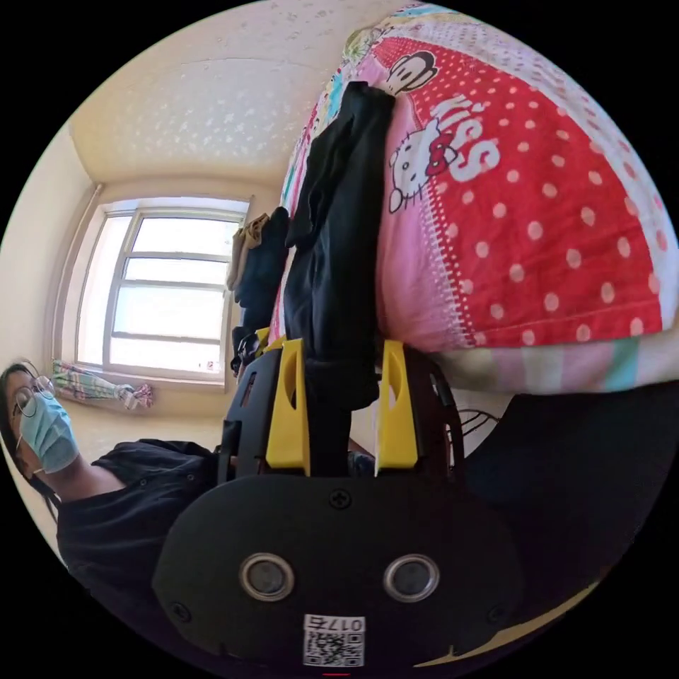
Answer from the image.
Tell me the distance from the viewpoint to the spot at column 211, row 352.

163.8 centimetres

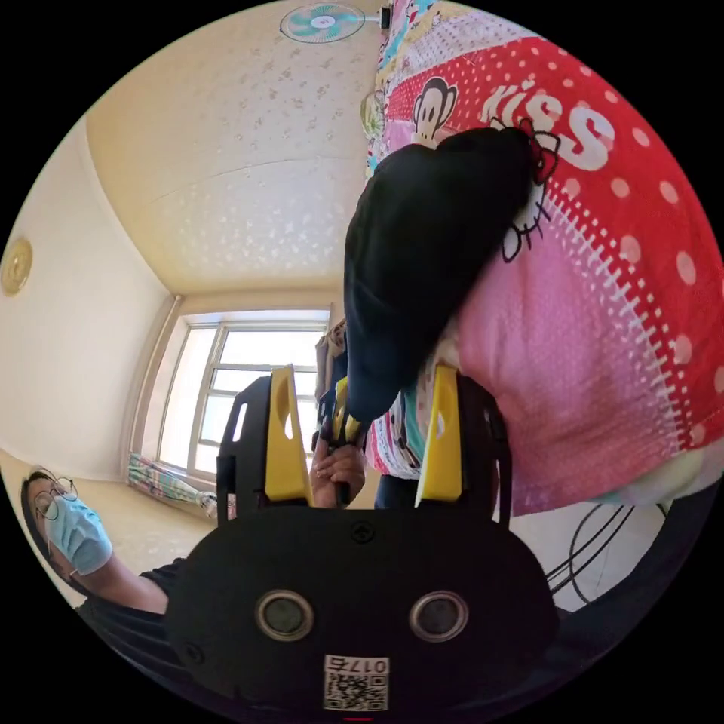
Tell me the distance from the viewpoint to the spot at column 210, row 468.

163.5 centimetres

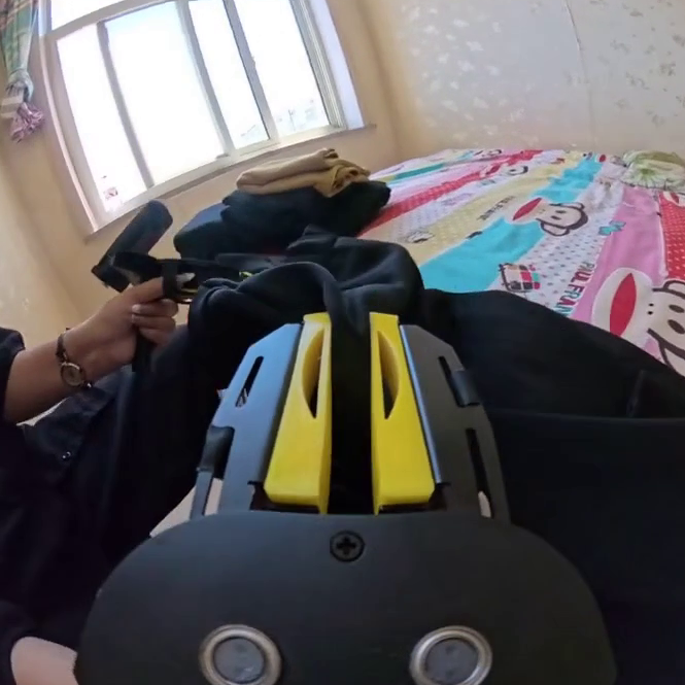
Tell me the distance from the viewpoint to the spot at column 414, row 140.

165.9 centimetres

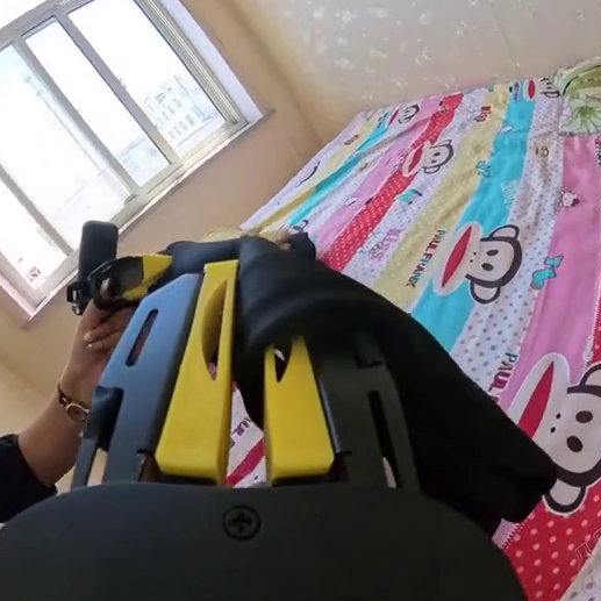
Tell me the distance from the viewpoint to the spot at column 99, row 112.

139.6 centimetres

